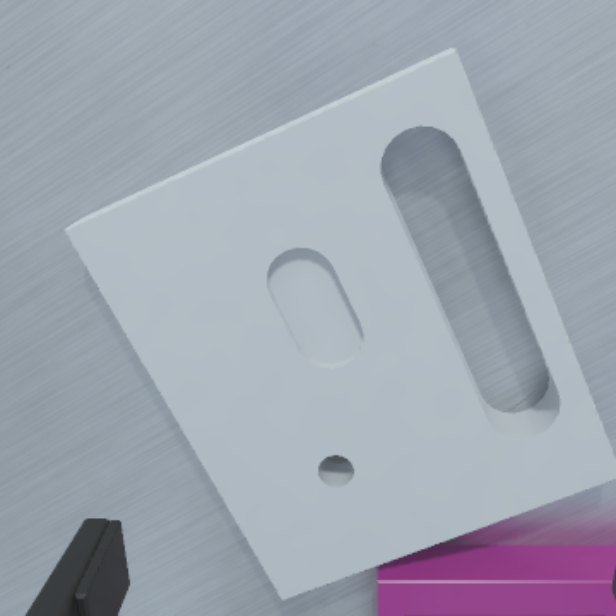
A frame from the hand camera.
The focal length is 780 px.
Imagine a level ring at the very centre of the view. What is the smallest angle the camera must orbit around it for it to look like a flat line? 70 degrees
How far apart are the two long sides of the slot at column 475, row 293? 1 inch
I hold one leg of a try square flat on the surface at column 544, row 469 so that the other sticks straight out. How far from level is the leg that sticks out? 90 degrees
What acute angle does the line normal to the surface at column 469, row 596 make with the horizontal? 90 degrees
